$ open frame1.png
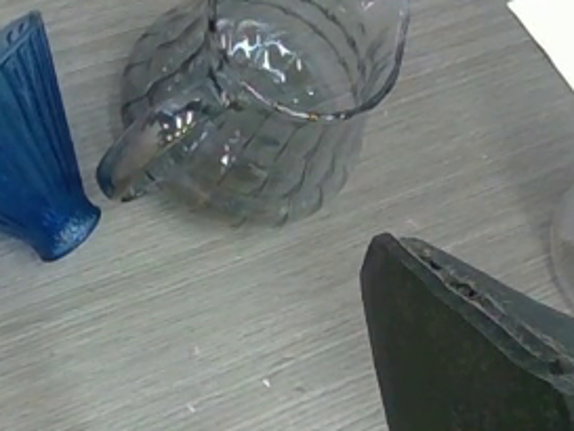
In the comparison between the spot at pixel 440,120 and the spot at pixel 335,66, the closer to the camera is the spot at pixel 335,66.
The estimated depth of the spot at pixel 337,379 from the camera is 402 mm.
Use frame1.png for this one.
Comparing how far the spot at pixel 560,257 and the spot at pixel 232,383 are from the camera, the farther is the spot at pixel 560,257.
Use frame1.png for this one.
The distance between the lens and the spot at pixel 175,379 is 376 mm.
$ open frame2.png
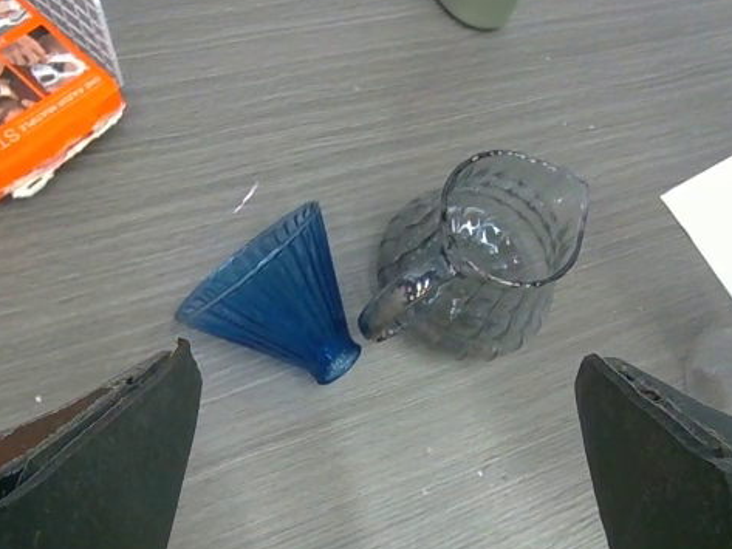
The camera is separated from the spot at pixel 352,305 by 402 mm.
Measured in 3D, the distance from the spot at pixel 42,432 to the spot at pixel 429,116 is 398 mm.
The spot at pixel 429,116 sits 464 mm from the camera.
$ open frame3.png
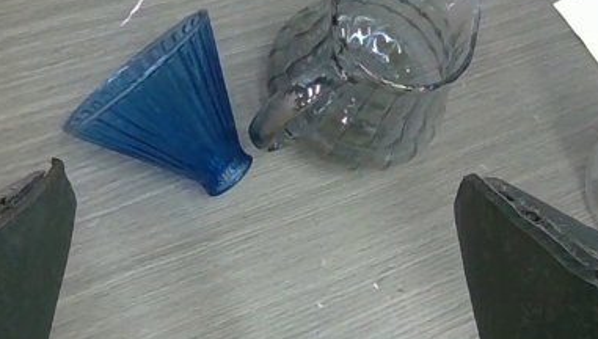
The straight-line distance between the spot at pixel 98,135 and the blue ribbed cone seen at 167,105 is 38 mm.
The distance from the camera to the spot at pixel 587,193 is 439 mm.
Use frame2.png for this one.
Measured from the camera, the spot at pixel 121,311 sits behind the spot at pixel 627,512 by 262 mm.
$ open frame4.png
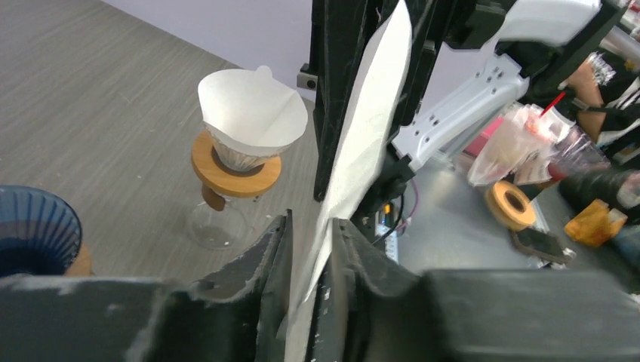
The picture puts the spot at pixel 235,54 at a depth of 738 mm.
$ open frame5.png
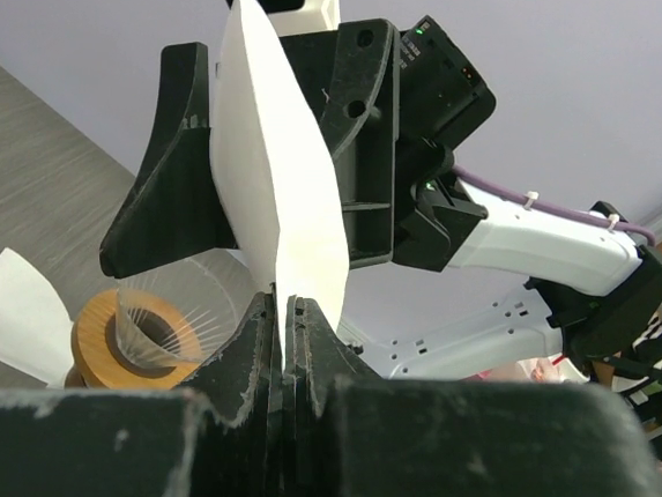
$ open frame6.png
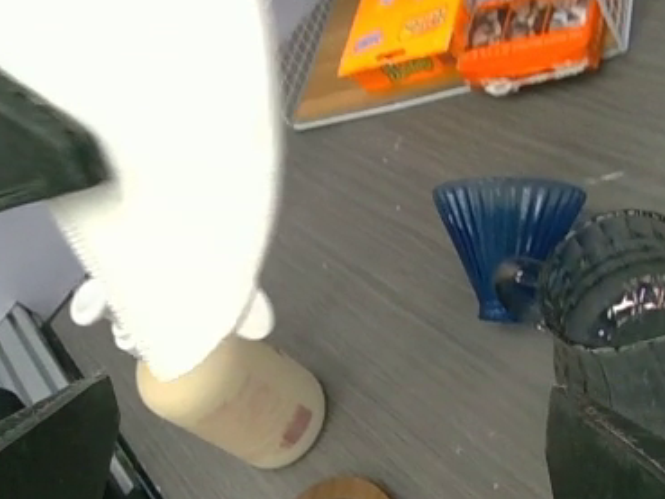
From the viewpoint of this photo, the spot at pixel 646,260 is 382 mm away.
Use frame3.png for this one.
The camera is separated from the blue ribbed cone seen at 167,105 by 332 mm.
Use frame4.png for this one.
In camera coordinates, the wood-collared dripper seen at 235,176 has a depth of 350 mm.
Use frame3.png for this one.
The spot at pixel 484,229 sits 133 mm from the camera.
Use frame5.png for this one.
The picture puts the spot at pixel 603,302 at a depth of 463 mm.
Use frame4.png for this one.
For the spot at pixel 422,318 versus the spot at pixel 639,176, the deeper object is the spot at pixel 639,176.
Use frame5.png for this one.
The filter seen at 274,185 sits 140 mm from the camera.
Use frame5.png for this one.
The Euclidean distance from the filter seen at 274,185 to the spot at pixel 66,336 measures 436 mm.
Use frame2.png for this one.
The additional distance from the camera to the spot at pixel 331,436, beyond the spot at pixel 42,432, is 272 mm.
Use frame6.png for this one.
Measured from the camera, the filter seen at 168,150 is 193 mm away.
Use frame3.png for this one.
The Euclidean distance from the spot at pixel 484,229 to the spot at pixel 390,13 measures 248 mm.
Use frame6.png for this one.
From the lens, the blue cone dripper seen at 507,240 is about 461 mm away.
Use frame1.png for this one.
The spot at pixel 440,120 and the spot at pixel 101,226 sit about 179 mm from each other.
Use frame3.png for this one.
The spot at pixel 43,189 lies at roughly 130 mm from the camera.
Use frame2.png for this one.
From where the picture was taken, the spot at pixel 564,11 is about 525 mm away.
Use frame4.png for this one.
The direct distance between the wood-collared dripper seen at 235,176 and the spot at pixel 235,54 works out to 491 mm.
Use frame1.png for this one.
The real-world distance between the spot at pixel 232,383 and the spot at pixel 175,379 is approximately 24 mm.
